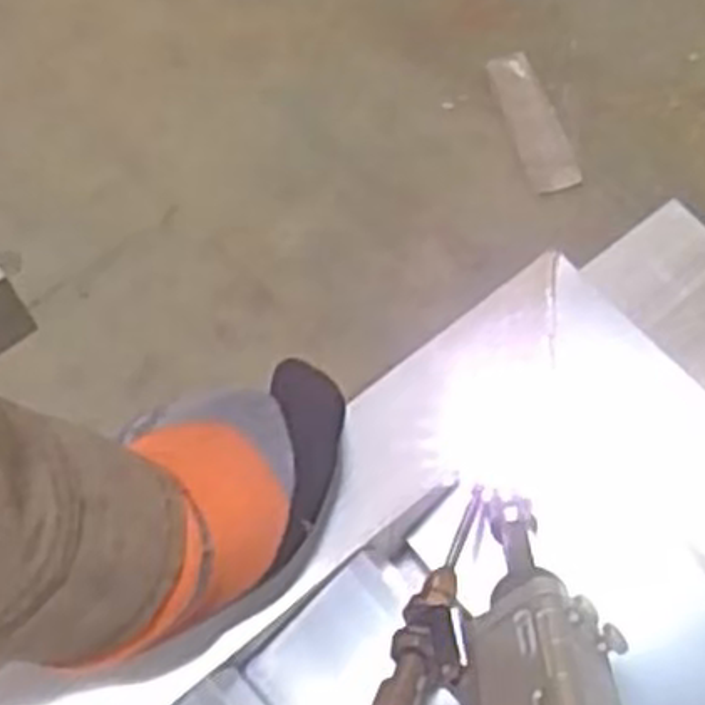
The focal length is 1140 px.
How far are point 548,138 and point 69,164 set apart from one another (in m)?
0.63

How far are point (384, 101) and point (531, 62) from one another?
20.6 cm

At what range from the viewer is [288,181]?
5.070 ft

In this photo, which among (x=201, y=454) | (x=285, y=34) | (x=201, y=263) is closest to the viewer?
(x=201, y=454)

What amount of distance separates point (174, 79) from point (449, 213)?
0.47 meters

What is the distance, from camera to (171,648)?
44.0cm

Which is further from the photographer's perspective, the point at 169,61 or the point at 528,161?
the point at 169,61

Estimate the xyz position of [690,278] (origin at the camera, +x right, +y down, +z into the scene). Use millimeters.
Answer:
(165, -36, 542)

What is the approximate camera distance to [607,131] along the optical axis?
148.1cm

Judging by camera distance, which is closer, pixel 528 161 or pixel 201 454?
pixel 201 454

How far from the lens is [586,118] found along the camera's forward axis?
1.49 m

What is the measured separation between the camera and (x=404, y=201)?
4.786 feet

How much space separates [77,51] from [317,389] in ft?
4.24

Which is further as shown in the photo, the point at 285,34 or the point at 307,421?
the point at 285,34

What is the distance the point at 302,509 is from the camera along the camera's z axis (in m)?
0.42

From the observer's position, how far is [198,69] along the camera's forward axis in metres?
1.62

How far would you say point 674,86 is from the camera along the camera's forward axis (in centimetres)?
149.2

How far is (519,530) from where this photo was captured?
0.41m

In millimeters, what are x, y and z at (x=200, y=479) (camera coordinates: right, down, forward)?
(-52, 44, 408)

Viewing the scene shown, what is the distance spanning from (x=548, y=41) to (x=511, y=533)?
49.19 inches

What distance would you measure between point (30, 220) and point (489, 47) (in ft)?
2.12

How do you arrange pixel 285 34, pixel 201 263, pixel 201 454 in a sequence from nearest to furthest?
1. pixel 201 454
2. pixel 201 263
3. pixel 285 34

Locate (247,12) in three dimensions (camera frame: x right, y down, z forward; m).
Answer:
(-0.145, -0.477, 1.623)
